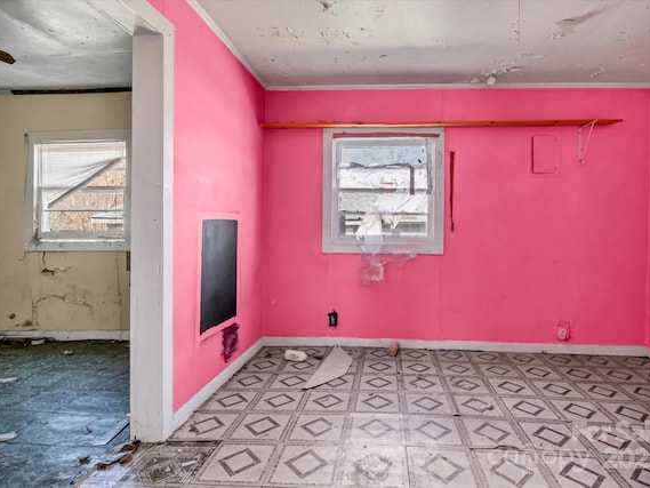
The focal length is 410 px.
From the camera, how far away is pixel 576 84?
359cm

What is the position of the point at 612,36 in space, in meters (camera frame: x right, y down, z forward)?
(1.92, -1.39, 2.72)

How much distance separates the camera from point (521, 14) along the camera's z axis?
2.46 meters

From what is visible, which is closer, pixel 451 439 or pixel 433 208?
pixel 451 439

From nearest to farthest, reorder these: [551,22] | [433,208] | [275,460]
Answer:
1. [275,460]
2. [551,22]
3. [433,208]

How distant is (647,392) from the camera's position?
2.72 m

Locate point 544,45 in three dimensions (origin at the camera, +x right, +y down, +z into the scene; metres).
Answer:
(1.55, -1.40, 2.88)

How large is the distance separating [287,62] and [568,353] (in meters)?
3.47

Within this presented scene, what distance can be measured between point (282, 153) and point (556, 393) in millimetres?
2909

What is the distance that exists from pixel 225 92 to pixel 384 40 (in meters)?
1.17

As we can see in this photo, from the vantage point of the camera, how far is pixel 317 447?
2.02 meters

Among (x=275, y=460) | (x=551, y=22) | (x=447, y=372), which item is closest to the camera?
(x=275, y=460)

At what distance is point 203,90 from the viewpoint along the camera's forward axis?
2509mm

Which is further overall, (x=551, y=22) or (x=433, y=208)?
(x=433, y=208)

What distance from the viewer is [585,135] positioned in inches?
141

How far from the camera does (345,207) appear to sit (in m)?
3.82

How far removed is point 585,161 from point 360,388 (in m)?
2.79

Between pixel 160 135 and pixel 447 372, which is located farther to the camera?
pixel 447 372

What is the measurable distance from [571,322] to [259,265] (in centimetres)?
285

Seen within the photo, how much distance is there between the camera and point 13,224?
13.1ft

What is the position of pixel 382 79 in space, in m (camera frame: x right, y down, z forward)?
(0.50, -1.45, 3.59)

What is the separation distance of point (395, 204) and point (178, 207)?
6.99ft

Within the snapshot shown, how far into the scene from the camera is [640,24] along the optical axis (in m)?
2.56
